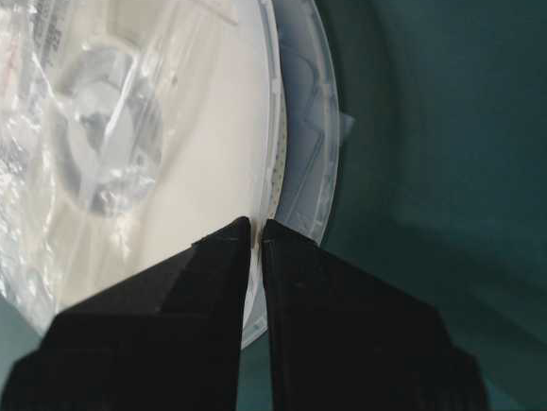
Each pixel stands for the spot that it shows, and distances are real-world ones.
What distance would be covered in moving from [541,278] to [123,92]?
0.15 meters

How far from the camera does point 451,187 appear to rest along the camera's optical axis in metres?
0.15

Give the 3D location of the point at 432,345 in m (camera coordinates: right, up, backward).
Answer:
(0.020, -0.018, -0.078)

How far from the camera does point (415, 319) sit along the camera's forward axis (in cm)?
8.2

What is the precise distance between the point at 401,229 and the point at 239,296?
0.06 meters

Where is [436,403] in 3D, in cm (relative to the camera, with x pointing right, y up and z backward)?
(2.1, -2.5, -7.7)

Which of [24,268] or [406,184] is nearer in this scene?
[406,184]

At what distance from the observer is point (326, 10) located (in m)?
0.16

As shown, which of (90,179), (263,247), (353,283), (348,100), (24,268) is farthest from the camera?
(24,268)

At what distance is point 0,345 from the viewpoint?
27.9 centimetres

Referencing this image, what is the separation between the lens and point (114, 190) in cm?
22.2

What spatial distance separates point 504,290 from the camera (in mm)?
144

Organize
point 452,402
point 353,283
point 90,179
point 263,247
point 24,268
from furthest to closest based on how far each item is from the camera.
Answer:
point 24,268 > point 90,179 > point 263,247 > point 353,283 > point 452,402

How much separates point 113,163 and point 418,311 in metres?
0.16

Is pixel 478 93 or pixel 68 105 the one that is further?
pixel 68 105

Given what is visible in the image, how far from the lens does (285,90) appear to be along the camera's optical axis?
17.2 cm

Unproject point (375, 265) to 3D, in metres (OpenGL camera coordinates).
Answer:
(0.027, -0.016, -0.163)

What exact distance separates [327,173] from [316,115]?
0.02m

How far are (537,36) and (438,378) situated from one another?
0.09m

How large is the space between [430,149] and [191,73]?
0.08 meters

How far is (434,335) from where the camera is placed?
0.08 meters

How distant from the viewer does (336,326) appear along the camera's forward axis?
0.269 feet

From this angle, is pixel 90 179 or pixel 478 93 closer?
pixel 478 93
